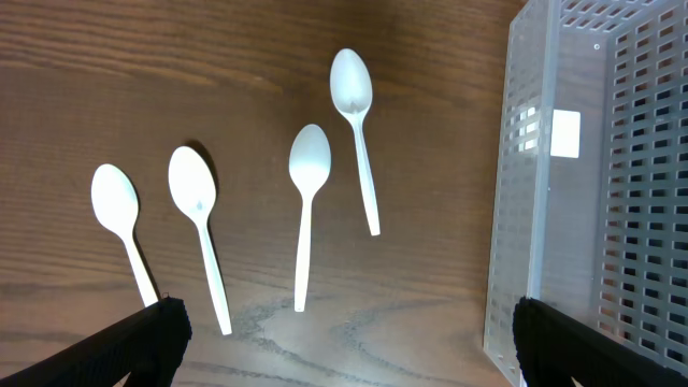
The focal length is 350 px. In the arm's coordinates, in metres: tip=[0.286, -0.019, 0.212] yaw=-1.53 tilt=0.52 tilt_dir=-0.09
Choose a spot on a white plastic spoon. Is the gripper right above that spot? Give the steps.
White plastic spoon: pixel (191, 184)
Where the gripper would land: (325, 246)
Error right in the image ~ -0.119 m
Error up in the image ~ 0.054 m
Image right, in the arm's axes = (cos(yaw), sin(yaw)) = (cos(-1.53), sin(-1.53)) = (0.041, -0.999)
Image up, in the arm's axes = (-sin(yaw), cos(yaw)) = (0.999, 0.041)
Move = error right * image right + error up * image up = -0.119 * (0.041, -0.999) + 0.054 * (0.999, 0.041) = (0.049, 0.121) m
Goal = tip + move = (0.286, -0.019) + (0.049, 0.121) = (0.335, 0.102) m
Length of the move = sqrt(0.049**2 + 0.121**2) = 0.131 m
Lined up (within 0.02 m)? 0.131 >= 0.02, so no
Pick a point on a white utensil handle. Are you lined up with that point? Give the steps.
White utensil handle: pixel (218, 296)
Where the gripper would land: (325, 246)
Error right in the image ~ -0.095 m
Error up in the image ~ -0.044 m
Image right, in the arm's axes = (cos(yaw), sin(yaw)) = (cos(-1.53), sin(-1.53)) = (0.041, -0.999)
Image up, in the arm's axes = (-sin(yaw), cos(yaw)) = (0.999, 0.041)
Move = error right * image right + error up * image up = -0.095 * (0.041, -0.999) + (-0.044) * (0.999, 0.041) = (-0.048, 0.093) m
Goal = tip + move = (0.286, -0.019) + (-0.048, 0.093) = (0.238, 0.074) m
Length of the move = sqrt((-0.048)**2 + 0.093**2) = 0.105 m
Lined up (within 0.02 m)? 0.105 >= 0.02, so no
